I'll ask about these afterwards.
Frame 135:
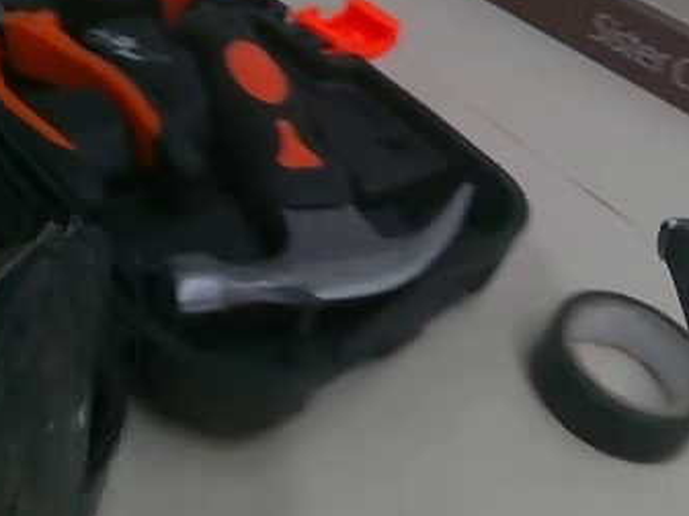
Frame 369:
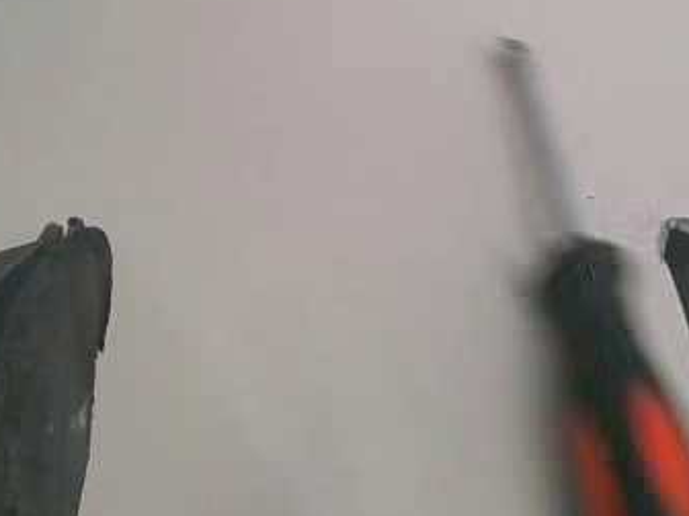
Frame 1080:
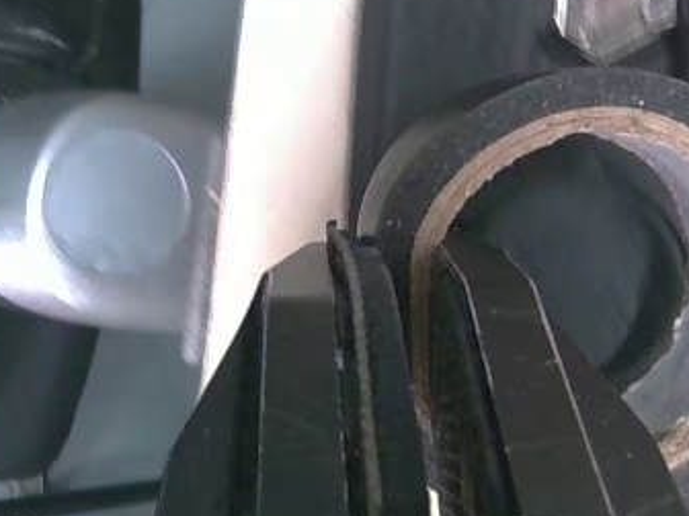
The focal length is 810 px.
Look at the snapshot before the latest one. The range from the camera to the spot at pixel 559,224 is 220 millimeters.
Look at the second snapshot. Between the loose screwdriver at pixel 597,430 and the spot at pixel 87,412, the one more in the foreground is the spot at pixel 87,412.
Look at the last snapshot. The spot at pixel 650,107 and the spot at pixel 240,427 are 59 millimeters apart.
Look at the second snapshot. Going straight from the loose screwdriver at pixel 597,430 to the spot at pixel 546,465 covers 15 millimeters.
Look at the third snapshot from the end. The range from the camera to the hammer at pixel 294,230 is 230 millimeters.
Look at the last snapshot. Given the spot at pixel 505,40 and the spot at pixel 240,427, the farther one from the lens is the spot at pixel 505,40.
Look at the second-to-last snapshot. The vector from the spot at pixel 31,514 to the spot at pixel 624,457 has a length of 136 millimeters.
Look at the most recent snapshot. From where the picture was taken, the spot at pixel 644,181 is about 104 millimeters away.
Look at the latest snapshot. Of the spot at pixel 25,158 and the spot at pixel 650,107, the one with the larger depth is the spot at pixel 25,158.
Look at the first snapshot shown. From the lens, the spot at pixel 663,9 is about 422 millimeters away.
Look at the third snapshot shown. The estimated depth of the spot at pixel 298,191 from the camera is 147 millimeters.
